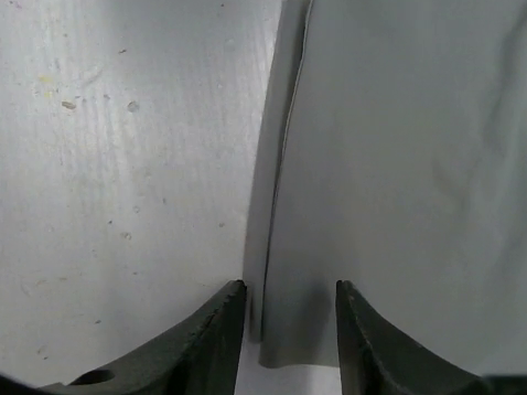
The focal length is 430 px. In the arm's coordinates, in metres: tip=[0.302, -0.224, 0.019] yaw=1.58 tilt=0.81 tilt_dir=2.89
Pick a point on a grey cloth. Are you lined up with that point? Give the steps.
Grey cloth: at (466, 84)
Spot straight below the gripper: (286, 282)
Offset right in the image ≈ 0.076 m
Offset up in the image ≈ 0.077 m
Image right, in the arm's axes = (cos(yaw), sin(yaw)) = (cos(1.58), sin(1.58)) = (-0.009, 1.000)
Image up, in the arm's axes = (-sin(yaw), cos(yaw)) = (-1.000, -0.009)
Move = offset right · image right + offset up · image up = 0.076 · (-0.009, 1.000) + 0.077 · (-1.000, -0.009) = (-0.078, 0.075) m
Goal = tip + move = (0.302, -0.224) + (-0.078, 0.075) = (0.224, -0.149) m
Distance to move = √((-0.078)² + 0.075²) = 0.108 m
Lined up (within 0.02 m)? 0.108 ≥ 0.02, so no
